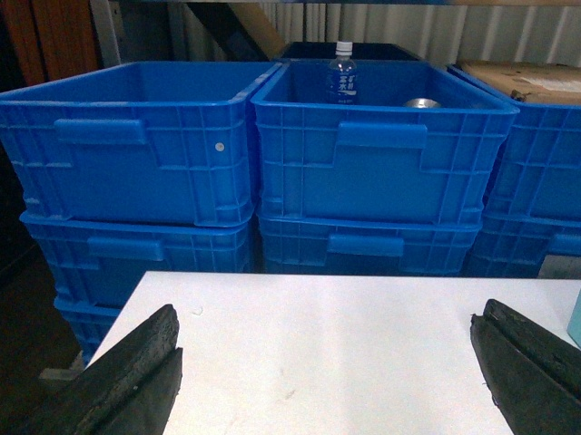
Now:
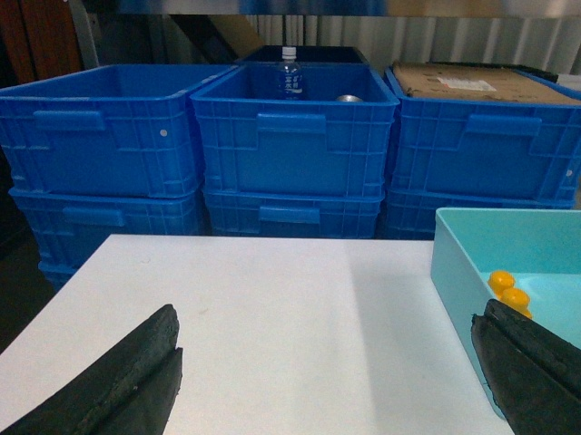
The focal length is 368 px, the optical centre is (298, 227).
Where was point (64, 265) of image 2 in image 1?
[85, 303]
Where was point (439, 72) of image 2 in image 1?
[518, 72]
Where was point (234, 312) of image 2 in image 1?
[331, 391]
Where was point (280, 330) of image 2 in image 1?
[401, 422]
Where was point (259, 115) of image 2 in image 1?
[341, 125]
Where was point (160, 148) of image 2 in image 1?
[214, 165]
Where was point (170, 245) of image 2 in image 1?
[223, 286]
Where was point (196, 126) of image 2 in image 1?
[253, 137]
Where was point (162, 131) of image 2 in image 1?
[217, 145]
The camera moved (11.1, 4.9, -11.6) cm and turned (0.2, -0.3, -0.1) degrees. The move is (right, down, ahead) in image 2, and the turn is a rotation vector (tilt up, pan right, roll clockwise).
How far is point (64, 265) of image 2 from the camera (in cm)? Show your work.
Same point in image 1: (85, 303)
Lens distortion: small
With the camera's turn undone = (85, 303) rotated by (-0.2, 0.3, 0.1) degrees = (87, 304)
Disparity in y = 304 - 265 = 39 px
Pixels from centre = 304 - 227 = 77 px
Depth = (focal length * move down - pixels from centre * move ahead) / disparity = (368 * 4.9 - 77 * (-11.6)) / 39 = (1803.2 - (-893.2)) / 39 = 2696.4 / 39 = 69.1 cm
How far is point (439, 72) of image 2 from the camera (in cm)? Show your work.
Same point in image 1: (518, 72)
Lens distortion: small
With the camera's turn undone = (518, 72) rotated by (-0.2, 0.3, 0.1) degrees = (521, 73)
Disparity in x = 521 - 439 = 82 px
Pixels from centre = 521 - 298 = 223 px
Depth = (focal length * move right - pixels from centre * move ahead) / disparity = (368 * 11.1 - 223 * (-11.6)) / 82 = (4084.8 - (-2586.8)) / 82 = 6671.6 / 82 = 81.4 cm
